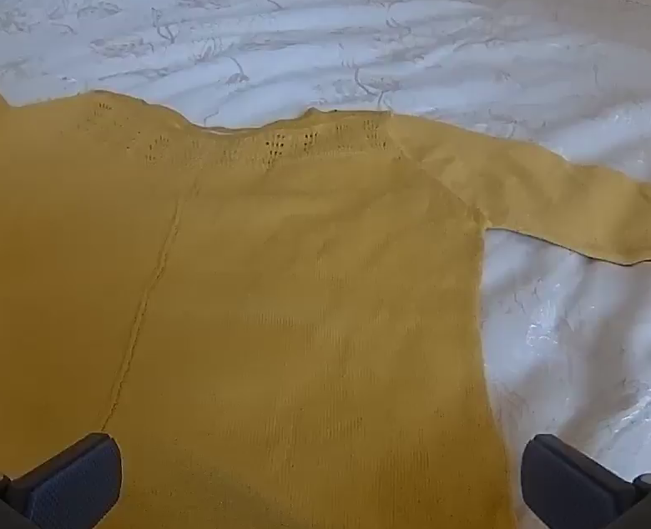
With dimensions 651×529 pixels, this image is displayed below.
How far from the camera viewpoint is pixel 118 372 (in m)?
0.314

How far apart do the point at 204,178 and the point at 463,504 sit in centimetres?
31.3

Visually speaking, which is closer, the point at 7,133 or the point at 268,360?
the point at 268,360

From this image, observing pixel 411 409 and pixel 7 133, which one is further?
pixel 7 133

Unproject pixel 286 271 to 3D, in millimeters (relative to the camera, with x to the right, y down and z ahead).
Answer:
(-24, 4, 378)

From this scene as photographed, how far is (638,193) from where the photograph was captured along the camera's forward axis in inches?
19.45

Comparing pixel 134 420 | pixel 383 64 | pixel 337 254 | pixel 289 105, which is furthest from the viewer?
pixel 383 64

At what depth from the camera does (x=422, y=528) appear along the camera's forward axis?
0.825 ft

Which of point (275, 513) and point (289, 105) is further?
point (289, 105)

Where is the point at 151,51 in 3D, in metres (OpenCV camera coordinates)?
(-0.204, -0.254, 0.686)

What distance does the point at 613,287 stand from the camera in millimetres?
398

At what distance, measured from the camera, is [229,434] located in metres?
0.286

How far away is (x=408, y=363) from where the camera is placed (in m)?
0.324

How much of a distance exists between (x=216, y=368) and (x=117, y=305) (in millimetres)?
82

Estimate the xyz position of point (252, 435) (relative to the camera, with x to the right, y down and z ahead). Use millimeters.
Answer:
(-35, 80, 285)

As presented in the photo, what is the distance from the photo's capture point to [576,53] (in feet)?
2.337

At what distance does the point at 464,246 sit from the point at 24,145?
38.6cm

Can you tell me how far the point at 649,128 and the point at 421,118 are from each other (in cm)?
26.4

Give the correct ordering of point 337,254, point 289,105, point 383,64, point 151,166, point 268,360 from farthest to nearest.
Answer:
point 383,64, point 289,105, point 151,166, point 337,254, point 268,360

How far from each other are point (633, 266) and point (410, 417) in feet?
0.745

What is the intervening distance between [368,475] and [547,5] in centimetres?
86.3

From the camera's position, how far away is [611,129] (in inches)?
22.99

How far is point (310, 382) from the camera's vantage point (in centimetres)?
31.2
